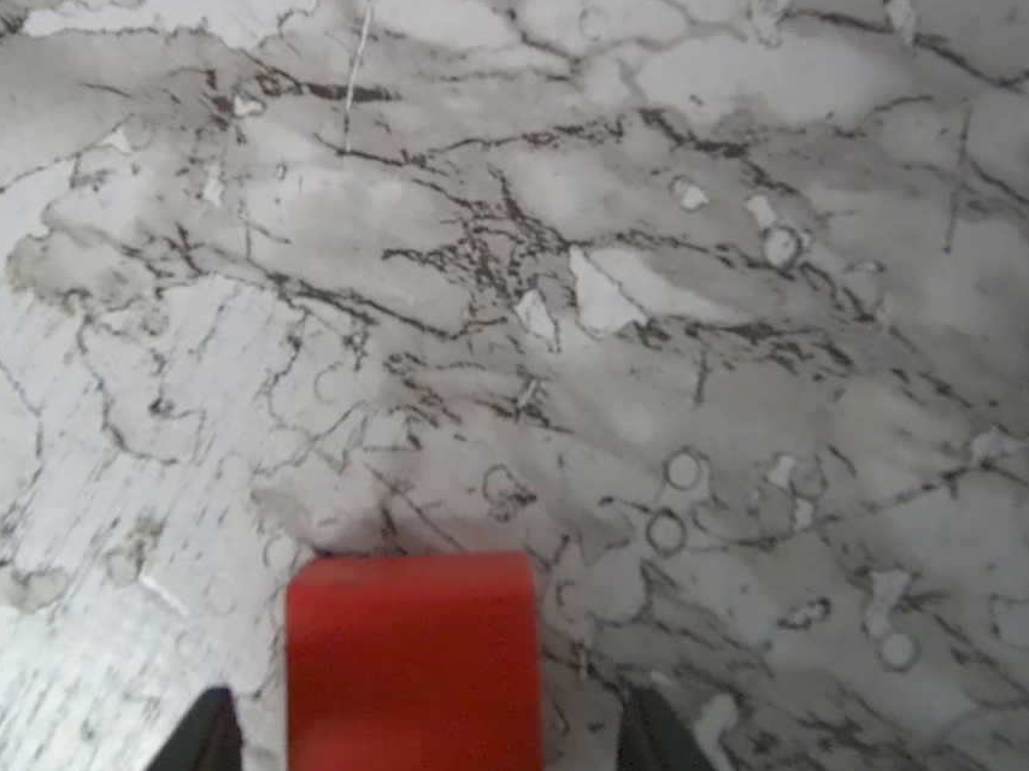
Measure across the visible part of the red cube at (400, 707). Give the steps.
True size ≈ 2.9 cm
Edge pixels: (288, 710), (541, 704)
Size in pixels = sqrt((541 - 288)^2 + (710 - 704)^2) = 253 px
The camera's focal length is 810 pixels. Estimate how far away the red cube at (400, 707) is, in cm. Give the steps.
Distance = focal length * true size / size in pixels = 810 * 2.9 / 253 = 9.3 cm
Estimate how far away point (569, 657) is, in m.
0.109
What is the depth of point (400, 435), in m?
0.113
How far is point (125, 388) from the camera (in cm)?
11.6
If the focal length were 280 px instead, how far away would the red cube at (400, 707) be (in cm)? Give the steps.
Distance = focal length * true size / size in pixels = 280 * 2.9 / 253 = 3.2 cm
